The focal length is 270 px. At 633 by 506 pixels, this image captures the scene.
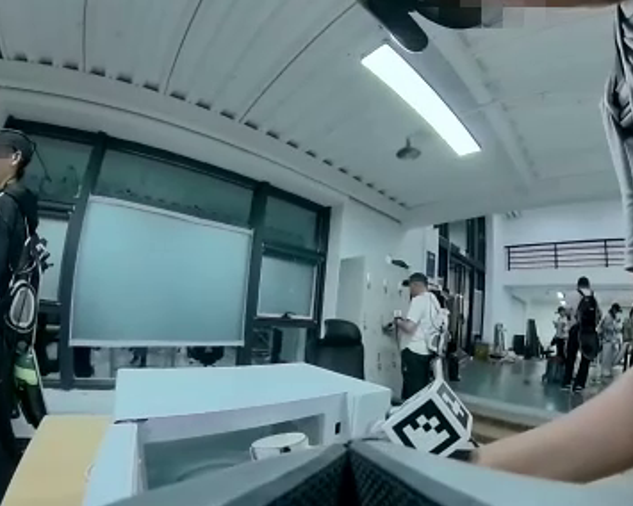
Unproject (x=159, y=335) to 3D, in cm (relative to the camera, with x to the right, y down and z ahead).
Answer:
(-153.5, 73.8, 235.7)

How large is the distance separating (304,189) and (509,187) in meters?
2.60

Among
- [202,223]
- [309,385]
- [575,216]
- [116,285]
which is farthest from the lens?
[575,216]

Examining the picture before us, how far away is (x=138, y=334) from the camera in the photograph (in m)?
2.24

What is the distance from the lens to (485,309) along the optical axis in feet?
17.82

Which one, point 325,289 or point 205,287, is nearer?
point 205,287

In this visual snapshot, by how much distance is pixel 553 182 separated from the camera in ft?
8.36

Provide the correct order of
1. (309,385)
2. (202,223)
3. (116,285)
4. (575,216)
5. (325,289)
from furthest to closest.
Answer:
(575,216) > (325,289) > (202,223) > (116,285) > (309,385)

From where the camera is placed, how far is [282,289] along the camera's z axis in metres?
3.24

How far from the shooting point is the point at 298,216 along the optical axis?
3.61 m

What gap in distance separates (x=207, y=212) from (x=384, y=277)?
2128 mm

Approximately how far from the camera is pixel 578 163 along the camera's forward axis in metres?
2.16

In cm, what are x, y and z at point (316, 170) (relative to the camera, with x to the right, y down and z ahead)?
(-0.9, -98.6, 322.2)

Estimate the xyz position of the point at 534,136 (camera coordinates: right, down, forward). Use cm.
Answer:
(200.9, -123.1, 208.3)

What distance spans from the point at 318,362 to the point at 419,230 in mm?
3666

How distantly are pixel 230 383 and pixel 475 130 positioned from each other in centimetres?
285.5

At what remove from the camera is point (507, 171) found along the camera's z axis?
273.0 cm

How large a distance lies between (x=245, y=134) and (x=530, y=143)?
2827mm

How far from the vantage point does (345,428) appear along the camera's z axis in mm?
418

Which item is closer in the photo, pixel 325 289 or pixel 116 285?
pixel 116 285

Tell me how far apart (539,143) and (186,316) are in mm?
3910

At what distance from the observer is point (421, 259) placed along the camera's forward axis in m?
4.50
